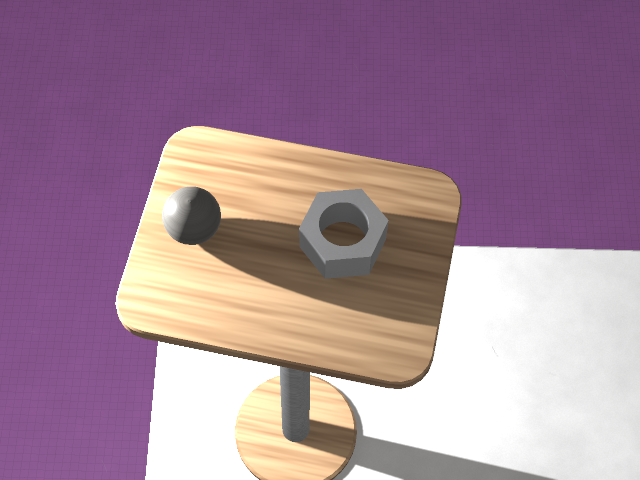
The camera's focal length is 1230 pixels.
Q: How far off is the ball @ (191, 215) from pixel (164, 332)?
A: 5.9 centimetres
Q: What's the camera depth reading for pixel (429, 211)?
A: 63.3 centimetres
Q: Say the depth of pixel (34, 151).
A: 188.8 centimetres
Q: If I'm looking through this camera, how far away is the nut @ (349, 212)?
A: 62.0 centimetres
